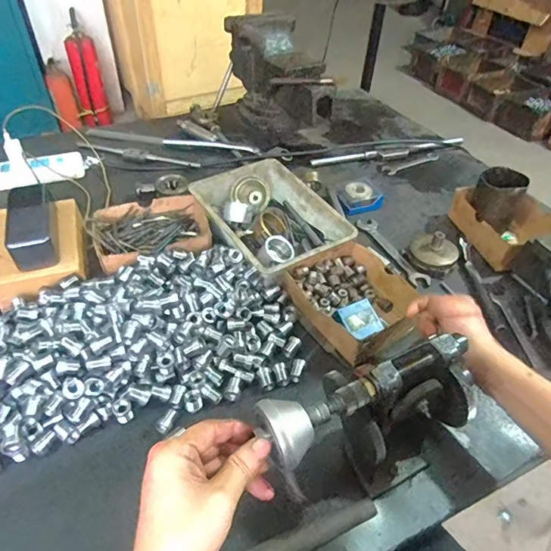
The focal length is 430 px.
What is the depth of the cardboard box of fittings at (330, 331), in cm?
61.8
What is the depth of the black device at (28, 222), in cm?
61.3
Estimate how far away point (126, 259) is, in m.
0.665
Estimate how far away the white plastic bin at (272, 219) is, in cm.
71.1
